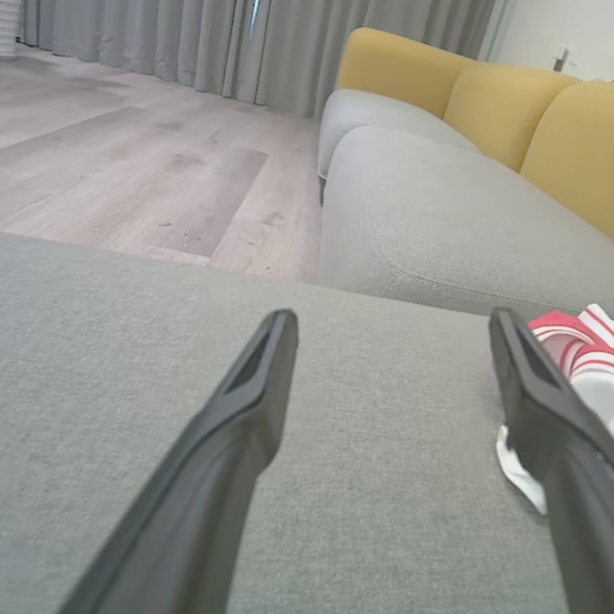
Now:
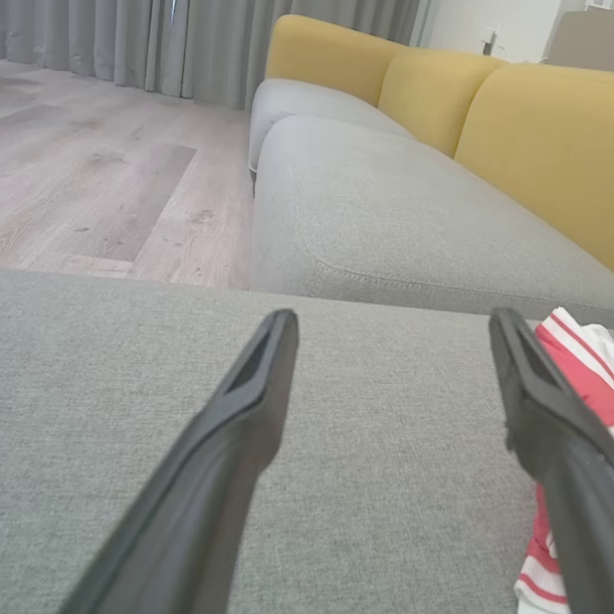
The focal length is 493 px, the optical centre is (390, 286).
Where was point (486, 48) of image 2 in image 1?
[558, 65]
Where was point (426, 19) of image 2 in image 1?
[496, 35]
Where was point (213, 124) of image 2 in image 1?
[284, 130]
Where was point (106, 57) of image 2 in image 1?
[188, 64]
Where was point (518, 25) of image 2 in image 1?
[591, 43]
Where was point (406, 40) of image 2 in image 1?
[475, 55]
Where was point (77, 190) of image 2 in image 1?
[161, 187]
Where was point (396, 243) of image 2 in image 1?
[467, 254]
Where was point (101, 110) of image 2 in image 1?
[183, 113]
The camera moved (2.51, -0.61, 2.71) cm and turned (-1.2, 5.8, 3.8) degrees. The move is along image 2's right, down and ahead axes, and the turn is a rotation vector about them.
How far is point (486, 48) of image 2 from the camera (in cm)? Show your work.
In image 1: (558, 65)
Lens distortion: small
Without the rotation = (558, 65) rotated by (1.2, -5.8, -3.8) degrees = (490, 50)
Parallax in x = 490 − 486 = 4 px, too small to triangulate
Depth by eye ≈ 219.9 cm
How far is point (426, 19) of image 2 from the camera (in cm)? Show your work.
In image 1: (496, 35)
Lens distortion: small
Without the rotation = (496, 35) rotated by (1.2, -5.8, -3.8) degrees = (429, 21)
Parallax in x = 429 − 426 = 3 px, too small to triangulate
Depth by eye ≈ 305.2 cm
